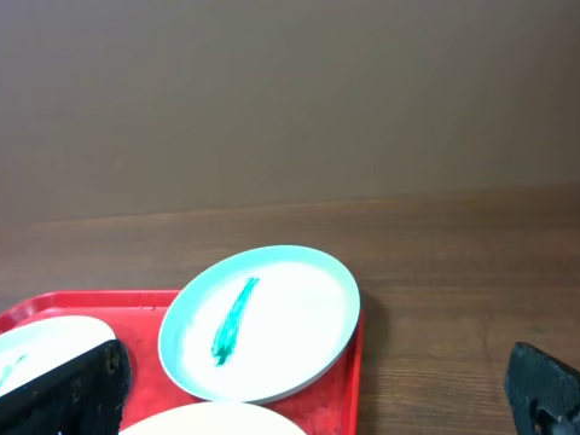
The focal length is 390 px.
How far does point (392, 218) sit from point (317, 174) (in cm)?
14.2

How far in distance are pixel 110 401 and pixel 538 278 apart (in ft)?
1.334

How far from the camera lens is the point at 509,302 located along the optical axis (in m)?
0.351

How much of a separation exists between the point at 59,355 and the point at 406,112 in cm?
50.5

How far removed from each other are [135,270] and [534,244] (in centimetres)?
49.7

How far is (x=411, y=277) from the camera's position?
41.5 cm

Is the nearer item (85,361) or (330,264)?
(85,361)

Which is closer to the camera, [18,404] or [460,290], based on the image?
[18,404]

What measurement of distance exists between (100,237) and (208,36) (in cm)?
35.7

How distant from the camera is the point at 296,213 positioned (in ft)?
2.000

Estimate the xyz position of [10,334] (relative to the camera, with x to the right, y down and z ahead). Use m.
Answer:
(-0.278, 0.116, 0.410)

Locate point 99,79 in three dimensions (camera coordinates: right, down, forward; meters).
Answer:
(-0.289, -0.212, 0.617)

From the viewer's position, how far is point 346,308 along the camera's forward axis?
14.05 inches

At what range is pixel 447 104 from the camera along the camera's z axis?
0.531m

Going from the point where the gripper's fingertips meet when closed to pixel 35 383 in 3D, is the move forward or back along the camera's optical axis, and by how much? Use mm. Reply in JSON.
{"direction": "back", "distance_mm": 22}

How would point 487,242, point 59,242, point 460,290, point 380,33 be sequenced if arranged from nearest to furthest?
point 460,290 → point 487,242 → point 380,33 → point 59,242

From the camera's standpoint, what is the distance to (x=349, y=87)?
0.548 m

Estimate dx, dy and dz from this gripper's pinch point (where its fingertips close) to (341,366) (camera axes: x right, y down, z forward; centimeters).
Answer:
(3.6, 8.8, 22.5)

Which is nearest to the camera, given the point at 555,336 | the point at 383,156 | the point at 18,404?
the point at 18,404

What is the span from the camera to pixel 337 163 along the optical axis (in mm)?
602

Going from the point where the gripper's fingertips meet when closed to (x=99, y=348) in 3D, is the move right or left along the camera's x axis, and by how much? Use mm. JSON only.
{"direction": "left", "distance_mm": 48}

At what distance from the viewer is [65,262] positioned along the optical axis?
0.593 metres

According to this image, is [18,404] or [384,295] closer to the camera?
[18,404]

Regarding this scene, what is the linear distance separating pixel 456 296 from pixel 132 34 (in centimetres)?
55.5

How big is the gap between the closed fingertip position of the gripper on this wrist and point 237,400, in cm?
24.0

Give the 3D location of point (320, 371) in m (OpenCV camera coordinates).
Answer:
(0.024, 0.117, 0.297)

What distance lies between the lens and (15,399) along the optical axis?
6.7 cm
